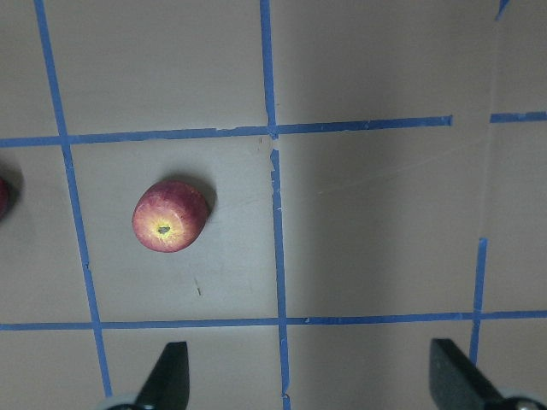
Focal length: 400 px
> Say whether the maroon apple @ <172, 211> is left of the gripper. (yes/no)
Yes
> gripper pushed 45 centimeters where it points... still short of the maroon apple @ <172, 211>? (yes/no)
No
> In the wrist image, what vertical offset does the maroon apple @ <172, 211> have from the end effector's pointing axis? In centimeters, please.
2.5 centimeters up in the wrist view.
